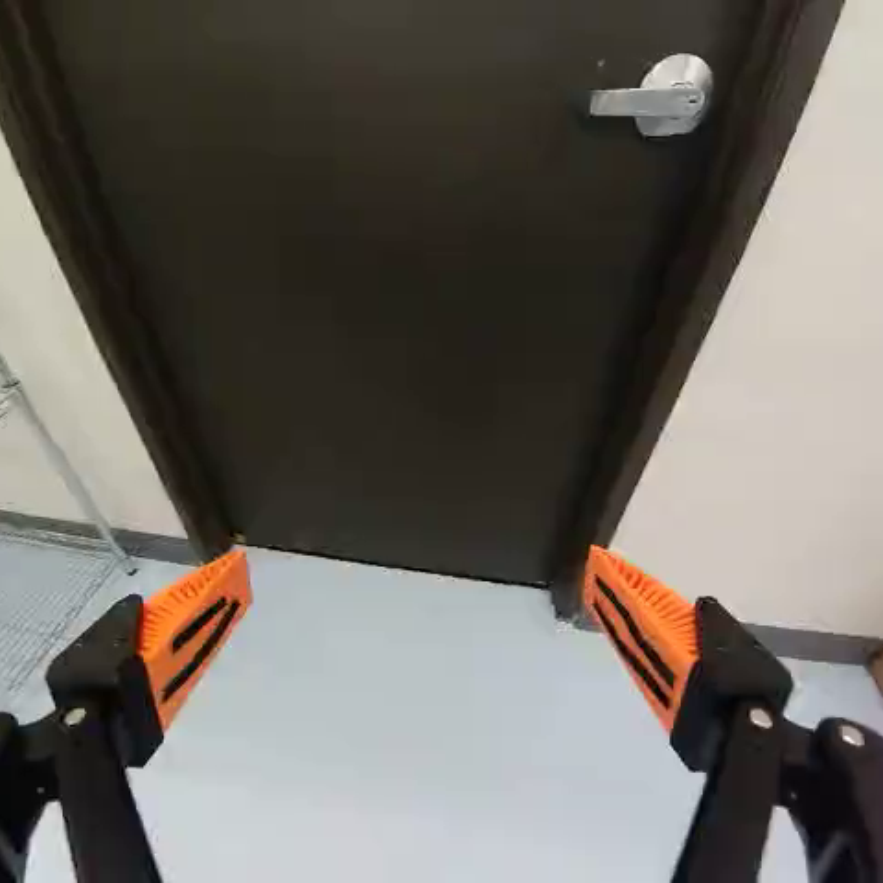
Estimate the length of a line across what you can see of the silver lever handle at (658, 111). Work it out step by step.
Physical size ≈ 6.9 cm
Edges: (644, 80), (669, 135)
Apparent size = √((669 - 644)² + (135 - 80)²) = 60 px
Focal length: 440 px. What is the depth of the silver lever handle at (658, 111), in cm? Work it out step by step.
Distance = focal length × physical size / apparent size = 440 × 6.9 / 60 = 50.6 cm
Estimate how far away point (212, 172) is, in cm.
65.6
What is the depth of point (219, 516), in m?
1.163
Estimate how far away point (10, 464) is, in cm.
105.5
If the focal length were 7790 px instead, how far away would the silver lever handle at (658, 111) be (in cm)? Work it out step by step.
Distance = focal length × physical size / apparent size = 7790 × 6.9 / 60 = 895.9 cm
